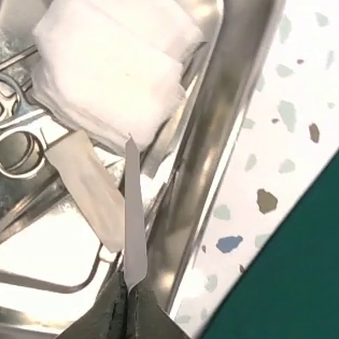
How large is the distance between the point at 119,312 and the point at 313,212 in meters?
0.228

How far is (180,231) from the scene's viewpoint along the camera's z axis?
0.743ft

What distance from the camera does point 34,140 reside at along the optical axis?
21.3cm

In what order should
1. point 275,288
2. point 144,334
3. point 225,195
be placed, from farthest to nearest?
1. point 275,288
2. point 225,195
3. point 144,334

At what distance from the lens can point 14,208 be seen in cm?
21.4

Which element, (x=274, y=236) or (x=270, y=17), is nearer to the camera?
(x=270, y=17)

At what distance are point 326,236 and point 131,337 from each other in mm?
252

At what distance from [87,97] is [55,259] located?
0.091 m

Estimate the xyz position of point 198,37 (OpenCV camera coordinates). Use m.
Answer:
(0.015, -0.069, 0.227)

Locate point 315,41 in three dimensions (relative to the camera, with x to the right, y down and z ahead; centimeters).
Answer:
(9.5, -8.3, 28.5)

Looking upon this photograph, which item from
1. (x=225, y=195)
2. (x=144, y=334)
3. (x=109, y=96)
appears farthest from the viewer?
(x=225, y=195)

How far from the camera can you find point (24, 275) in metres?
0.219

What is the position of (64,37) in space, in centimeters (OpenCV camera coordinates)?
(-4.8, -5.9, 19.3)

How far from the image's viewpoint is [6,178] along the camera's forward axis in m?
0.211

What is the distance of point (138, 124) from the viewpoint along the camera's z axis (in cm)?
21.6

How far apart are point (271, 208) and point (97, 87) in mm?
147

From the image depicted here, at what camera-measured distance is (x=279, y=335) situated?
0.297 meters

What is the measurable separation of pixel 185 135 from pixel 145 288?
14.2cm

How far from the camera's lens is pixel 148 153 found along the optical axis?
0.794 ft

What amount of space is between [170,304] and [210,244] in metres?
0.061

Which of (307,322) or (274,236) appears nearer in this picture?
(274,236)

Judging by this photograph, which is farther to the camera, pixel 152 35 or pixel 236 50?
pixel 236 50

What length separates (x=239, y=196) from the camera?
0.272 metres
